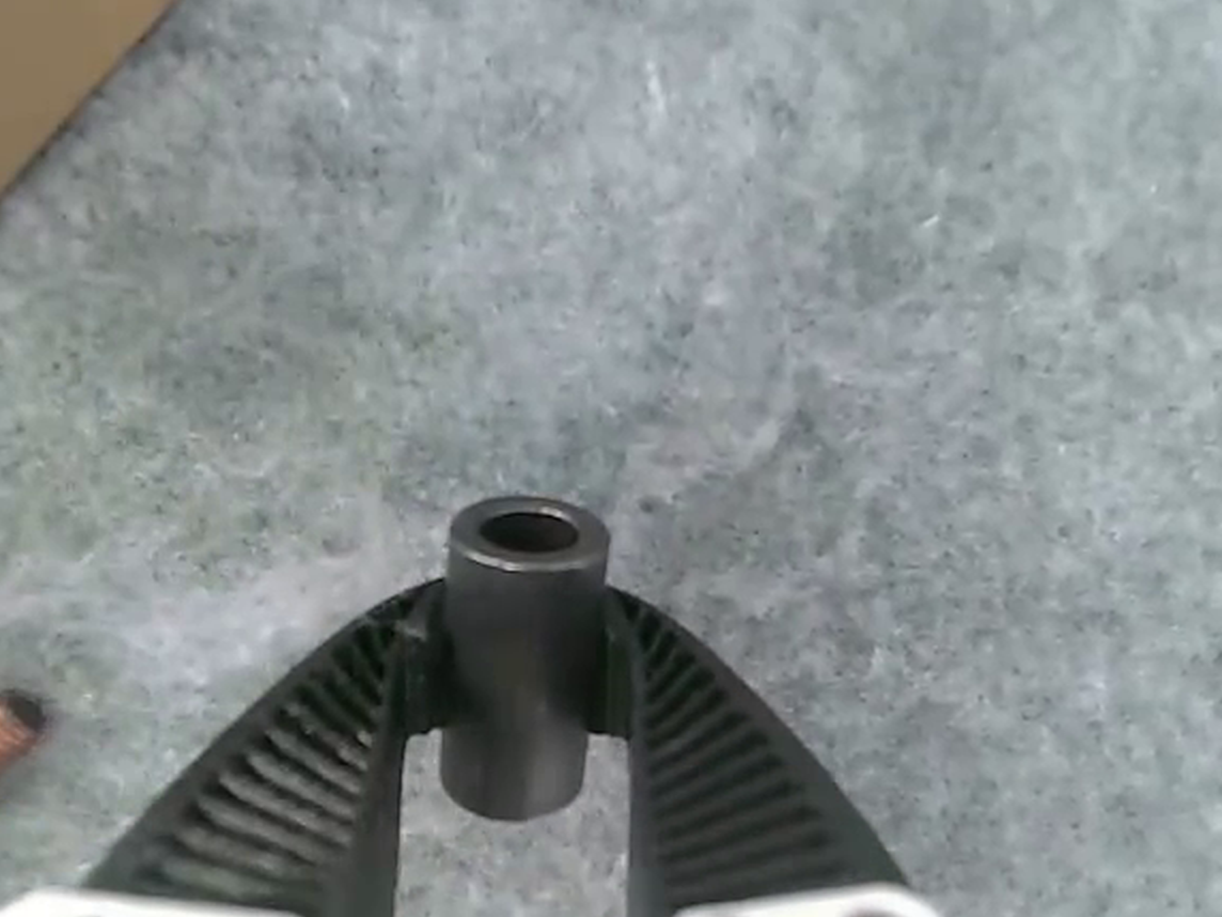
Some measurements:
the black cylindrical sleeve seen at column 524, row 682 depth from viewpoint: 11 cm.
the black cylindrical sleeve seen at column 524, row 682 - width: 2 cm.
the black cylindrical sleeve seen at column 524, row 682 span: 4 cm.
